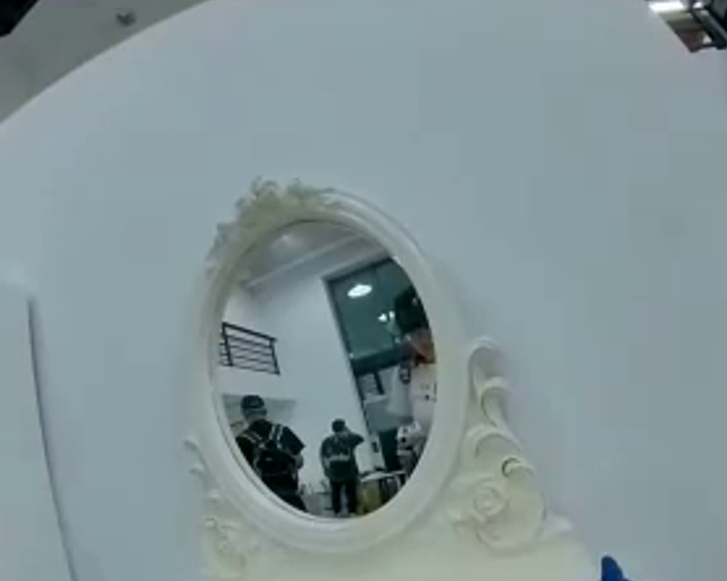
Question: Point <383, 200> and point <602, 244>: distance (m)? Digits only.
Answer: 0.37

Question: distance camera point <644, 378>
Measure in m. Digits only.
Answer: 0.53

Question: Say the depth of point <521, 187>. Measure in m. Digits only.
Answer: 0.68

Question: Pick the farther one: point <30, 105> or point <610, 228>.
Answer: point <30, 105>

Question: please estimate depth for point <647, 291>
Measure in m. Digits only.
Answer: 0.57

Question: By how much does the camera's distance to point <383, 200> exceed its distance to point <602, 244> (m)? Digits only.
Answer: 0.13

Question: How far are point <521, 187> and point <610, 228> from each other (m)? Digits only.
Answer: 0.15

